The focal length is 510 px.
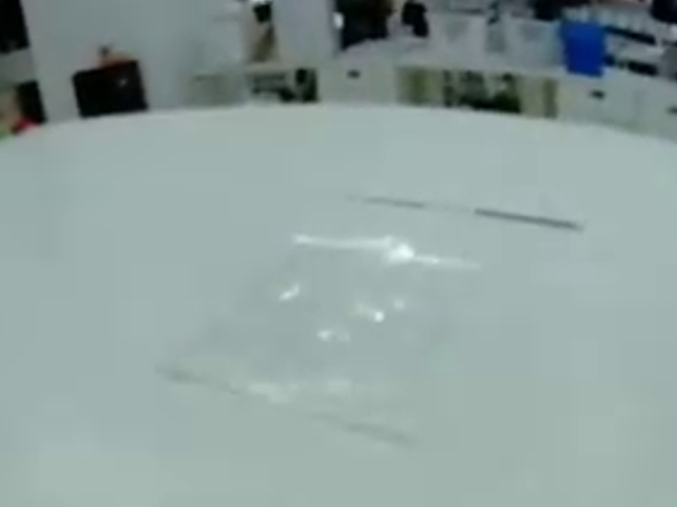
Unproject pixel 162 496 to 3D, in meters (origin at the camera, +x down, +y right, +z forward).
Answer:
(0.118, -0.081, 0.215)

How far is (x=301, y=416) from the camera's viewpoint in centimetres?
27.1

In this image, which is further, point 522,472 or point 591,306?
point 591,306

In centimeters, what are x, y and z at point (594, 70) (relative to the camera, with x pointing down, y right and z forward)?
(-85.8, 126.7, 210.5)

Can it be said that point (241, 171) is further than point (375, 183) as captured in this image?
Yes

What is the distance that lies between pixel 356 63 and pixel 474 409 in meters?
2.26

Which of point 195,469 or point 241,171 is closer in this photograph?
point 195,469

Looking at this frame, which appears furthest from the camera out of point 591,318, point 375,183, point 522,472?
point 375,183

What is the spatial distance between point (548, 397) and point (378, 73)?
2.23 metres

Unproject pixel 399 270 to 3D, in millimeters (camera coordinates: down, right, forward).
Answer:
(13, 52, 425)

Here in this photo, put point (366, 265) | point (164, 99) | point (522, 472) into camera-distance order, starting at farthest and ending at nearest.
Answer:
point (164, 99)
point (366, 265)
point (522, 472)

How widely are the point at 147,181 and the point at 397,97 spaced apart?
187.7 centimetres

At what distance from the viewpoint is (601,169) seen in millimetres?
707

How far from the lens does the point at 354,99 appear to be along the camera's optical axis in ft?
7.78

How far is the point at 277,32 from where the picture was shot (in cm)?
242.8

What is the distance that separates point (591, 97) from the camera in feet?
6.76

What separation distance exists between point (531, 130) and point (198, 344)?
822mm

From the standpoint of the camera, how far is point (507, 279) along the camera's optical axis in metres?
0.41

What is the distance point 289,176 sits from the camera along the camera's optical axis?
0.68 m

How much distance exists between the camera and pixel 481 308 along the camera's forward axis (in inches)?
14.54

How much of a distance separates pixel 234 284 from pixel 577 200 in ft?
1.41

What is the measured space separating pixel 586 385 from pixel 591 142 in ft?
2.34

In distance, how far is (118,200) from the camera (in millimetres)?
634
